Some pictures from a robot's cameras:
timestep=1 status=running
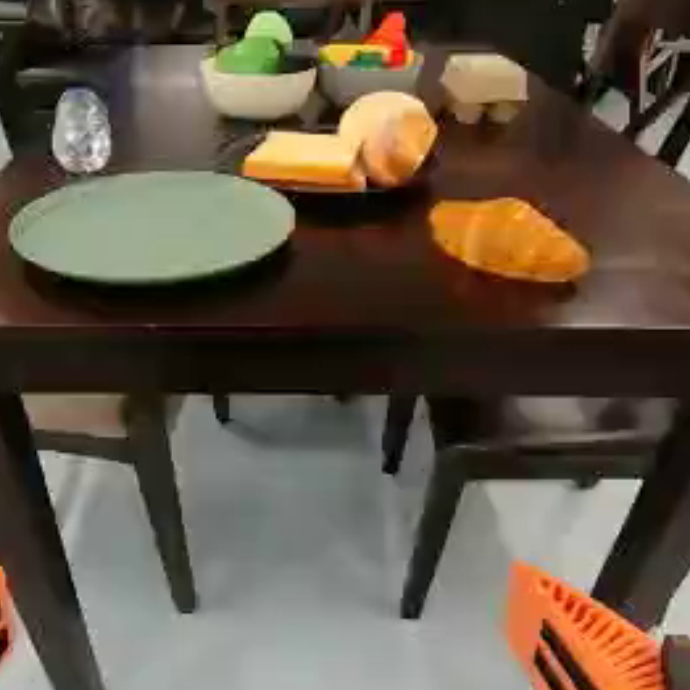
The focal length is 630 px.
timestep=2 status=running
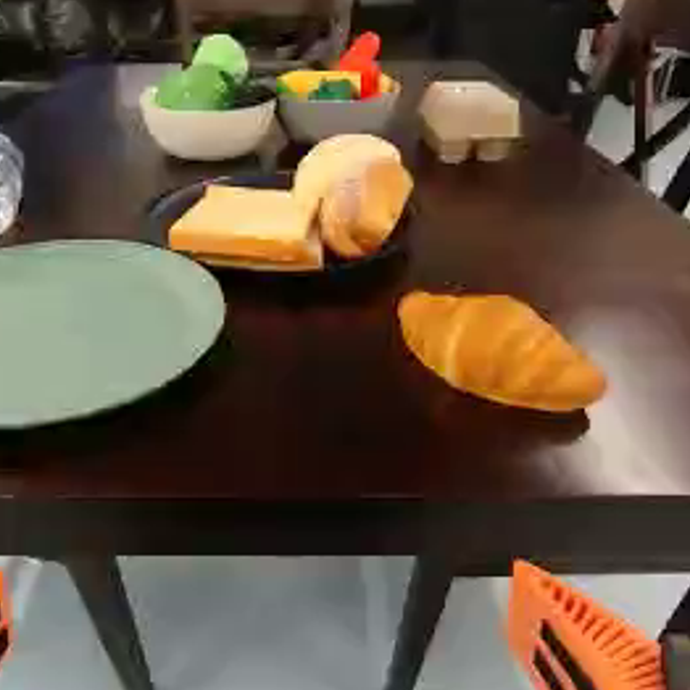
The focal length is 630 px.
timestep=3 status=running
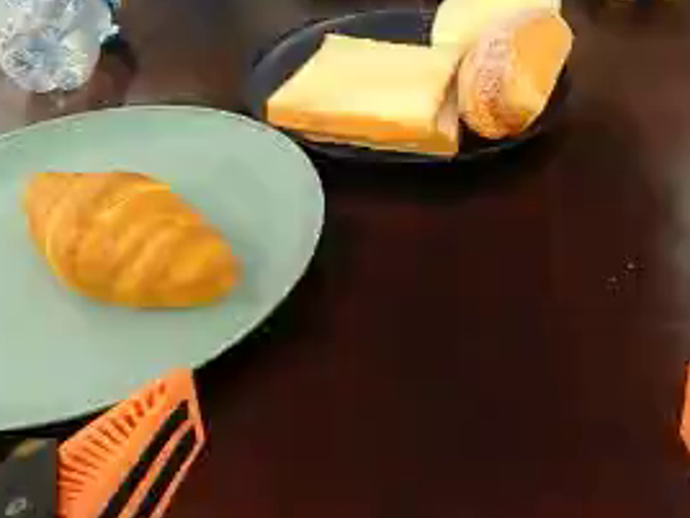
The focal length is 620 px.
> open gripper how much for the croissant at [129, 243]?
Approximately 7cm.
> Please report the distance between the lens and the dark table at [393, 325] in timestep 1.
Approximately 45cm.
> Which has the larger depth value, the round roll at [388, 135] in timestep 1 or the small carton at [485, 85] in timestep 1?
My answer is the small carton.
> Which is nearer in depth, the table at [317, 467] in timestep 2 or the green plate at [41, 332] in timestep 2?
The table, it seems.
